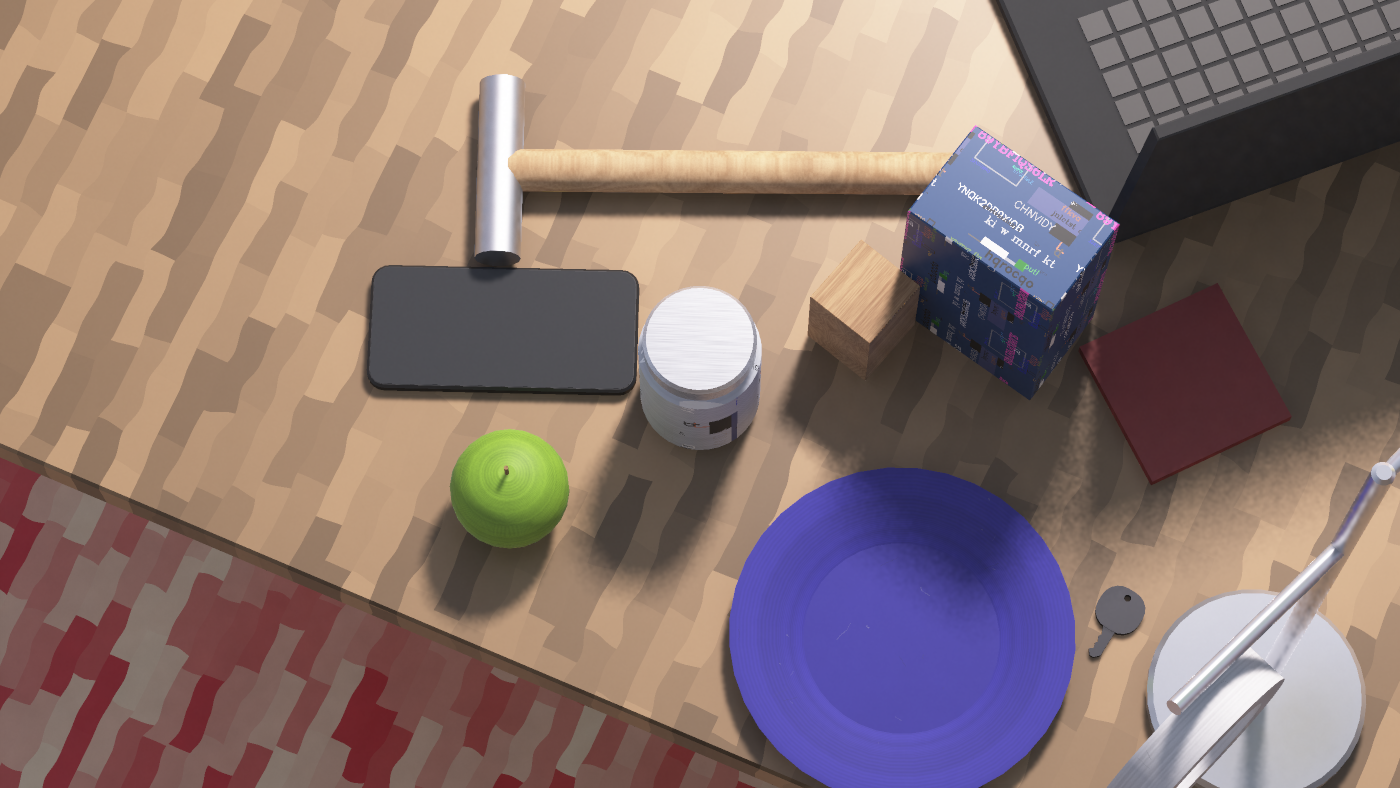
Question: Where along the depth axis is the plate at pixel x=902, y=632, counting from the camera, in m? Return JSON.
Answer: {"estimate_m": 2.17}

Question: How distant is the tile at pixel x=1184, y=383 from point x=641, y=372, in m? Return JSON.
Answer: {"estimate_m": 0.32}

Question: Please tell me the depth of point x=1113, y=95 as seen from the camera. Measure in m. Return JSON.
Answer: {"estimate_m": 2.26}

Question: how far is the plate at pixel x=902, y=632 from the block at pixel x=863, y=310 in real life
Measure in m. Return JSON.
Answer: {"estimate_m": 0.18}

Question: Can you tell how far point x=130, y=467 is from the camera, in m? Return JSON.
Answer: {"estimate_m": 2.21}

Question: What's the z-distance of point x=467, y=366 from the camera, in m? Return JSON.
Answer: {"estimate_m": 2.22}

Question: depth of the block at pixel x=863, y=310
Measure in m. Return JSON.
Answer: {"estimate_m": 2.17}

